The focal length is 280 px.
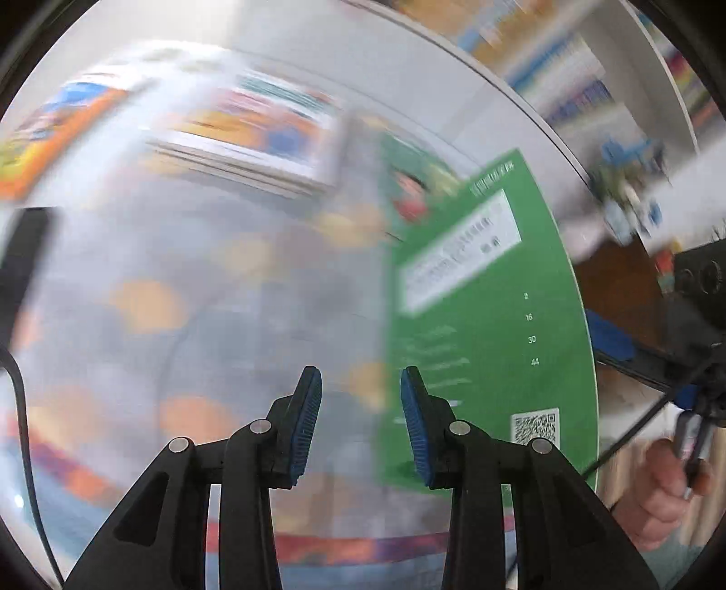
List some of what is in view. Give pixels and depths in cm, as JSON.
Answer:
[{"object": "thin green book", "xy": [490, 327], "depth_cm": 16.3}]

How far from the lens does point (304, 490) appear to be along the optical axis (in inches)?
6.23

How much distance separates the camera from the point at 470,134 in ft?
1.508

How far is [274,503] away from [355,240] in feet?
0.755

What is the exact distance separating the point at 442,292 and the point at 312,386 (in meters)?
0.136

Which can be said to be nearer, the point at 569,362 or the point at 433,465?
the point at 433,465

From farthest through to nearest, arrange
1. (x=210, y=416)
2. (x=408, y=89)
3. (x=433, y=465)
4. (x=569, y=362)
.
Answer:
(x=408, y=89) > (x=210, y=416) > (x=569, y=362) > (x=433, y=465)

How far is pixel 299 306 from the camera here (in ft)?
0.686

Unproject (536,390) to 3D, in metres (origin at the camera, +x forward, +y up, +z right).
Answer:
(0.127, -0.050, 0.098)

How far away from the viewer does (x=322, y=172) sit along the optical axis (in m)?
0.236

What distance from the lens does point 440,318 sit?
0.638 feet

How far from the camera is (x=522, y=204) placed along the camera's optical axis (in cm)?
16.7

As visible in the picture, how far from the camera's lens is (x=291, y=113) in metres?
0.258

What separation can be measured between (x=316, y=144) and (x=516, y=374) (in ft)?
0.868

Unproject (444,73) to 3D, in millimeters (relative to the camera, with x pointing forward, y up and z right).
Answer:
(359, 409, 152)

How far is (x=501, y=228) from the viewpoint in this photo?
0.176m

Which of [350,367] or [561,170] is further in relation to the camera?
[561,170]

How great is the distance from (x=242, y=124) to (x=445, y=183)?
289mm
